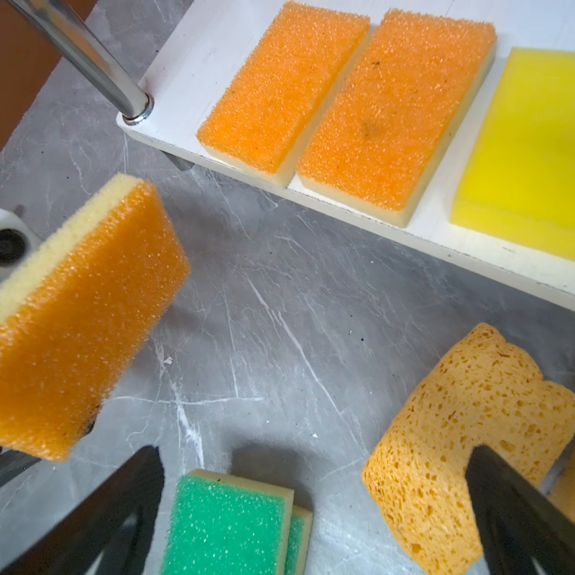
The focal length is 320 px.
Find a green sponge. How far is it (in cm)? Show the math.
Position in the image: (232, 513)
Opposite edges: (171, 521), (288, 534)
Apparent span = √((288 - 171)² + (534 - 521)²) = 118 px
Real span ≈ 6.9 cm
Distance from the camera = focal length · real span / apparent span = 320 · 6.9 / 118 = 18.7 cm
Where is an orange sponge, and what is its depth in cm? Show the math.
Position in the image: (66, 320)
Opposite edges: (3, 281), (117, 380)
Apparent span = √((117 - 3)² + (380 - 281)²) = 151 px
Real span ≈ 6.4 cm
Distance from the camera = focal length · real span / apparent span = 320 · 6.4 / 151 = 13.6 cm
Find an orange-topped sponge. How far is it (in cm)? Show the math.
Position in the image: (395, 114)
Opposite edges: (347, 78), (453, 134)
Apparent span = √((453 - 347)² + (134 - 78)²) = 120 px
Real span ≈ 6.9 cm
Distance from the camera = focal length · real span / apparent span = 320 · 6.9 / 120 = 18.4 cm
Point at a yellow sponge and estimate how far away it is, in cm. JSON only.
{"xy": [564, 168], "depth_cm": 13.8}
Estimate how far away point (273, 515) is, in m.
0.174
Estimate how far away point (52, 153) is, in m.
0.403
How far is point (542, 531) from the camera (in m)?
0.065
